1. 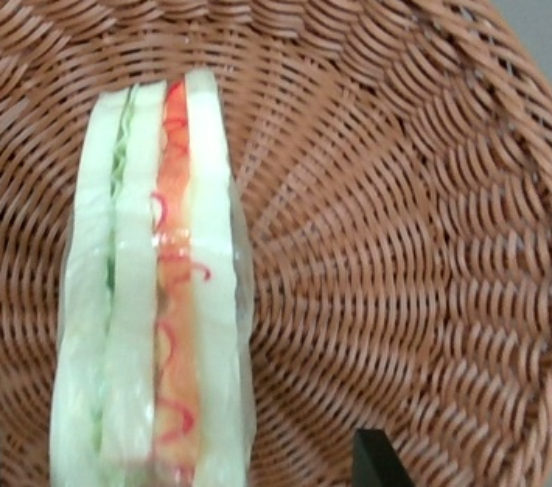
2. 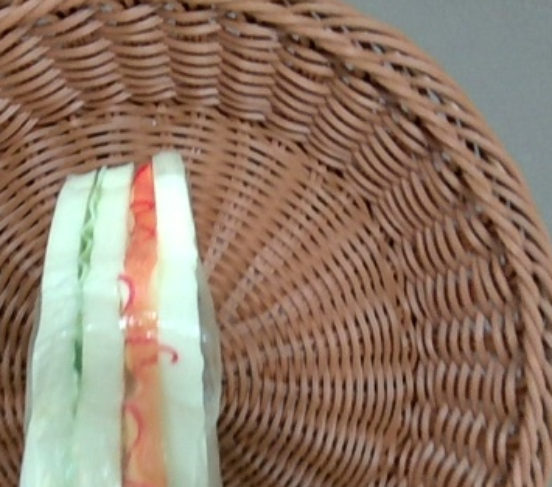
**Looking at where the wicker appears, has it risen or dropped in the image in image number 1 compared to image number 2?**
Risen

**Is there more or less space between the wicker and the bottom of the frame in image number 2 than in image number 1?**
Less

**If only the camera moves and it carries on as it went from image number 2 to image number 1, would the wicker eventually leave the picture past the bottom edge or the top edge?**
The top edge

